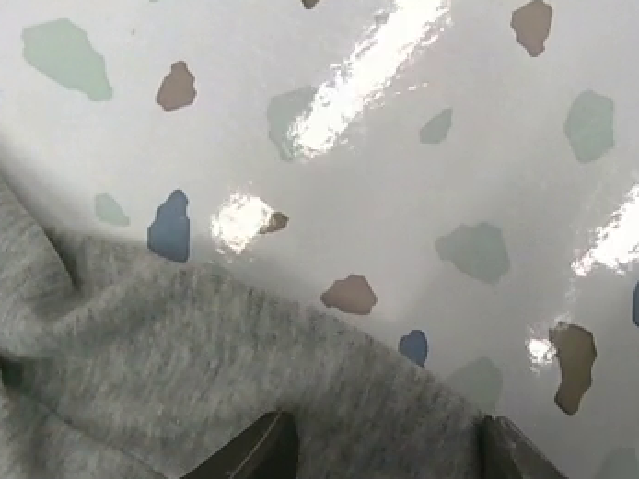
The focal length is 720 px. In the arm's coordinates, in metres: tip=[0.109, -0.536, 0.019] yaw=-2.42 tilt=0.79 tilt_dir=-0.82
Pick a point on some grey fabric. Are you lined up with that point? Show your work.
Grey fabric: at (28, 376)
Going straight down, the gripper lands at: (386, 431)
Error right in the image ≈ -0.071 m
Error up in the image ≈ 0.012 m
Image right, in the arm's axes = (cos(yaw), sin(yaw)) = (cos(-2.42), sin(-2.42)) = (-0.751, -0.661)
Image up, in the arm's axes = (-sin(yaw), cos(yaw)) = (0.661, -0.751)
Move = error right × image right + error up × image up = -0.071 × (-0.751, -0.661) + 0.012 × (0.661, -0.751) = (0.061, 0.038) m
Target = tip + move = (0.109, -0.536) + (0.061, 0.038) = (0.170, -0.498) m
Distance to move = √(0.061² + 0.038²) = 0.072 m
Lined up (within 0.02 m)? 0.072 ≥ 0.02, so no
